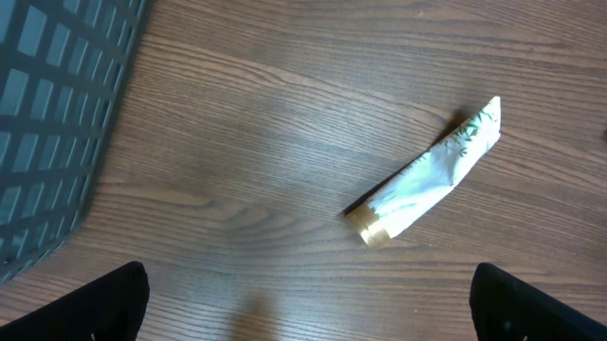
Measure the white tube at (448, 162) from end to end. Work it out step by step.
Physical size ≈ 19.5 cm
Edges: (361, 234), (500, 120)
Size in the image = √((500 − 361)² + (234 − 120)²) = 180 px
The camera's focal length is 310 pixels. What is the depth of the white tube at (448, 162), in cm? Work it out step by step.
Depth = focal length × physical size ÷ size in the image = 310 × 19.5 ÷ 180 = 33.6 cm
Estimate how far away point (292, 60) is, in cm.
34.6
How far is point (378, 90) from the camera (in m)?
0.356
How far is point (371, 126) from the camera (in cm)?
35.7
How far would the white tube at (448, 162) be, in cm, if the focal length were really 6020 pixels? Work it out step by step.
Depth = focal length × physical size ÷ size in the image = 6020 × 19.5 ÷ 180 = 652.2 cm
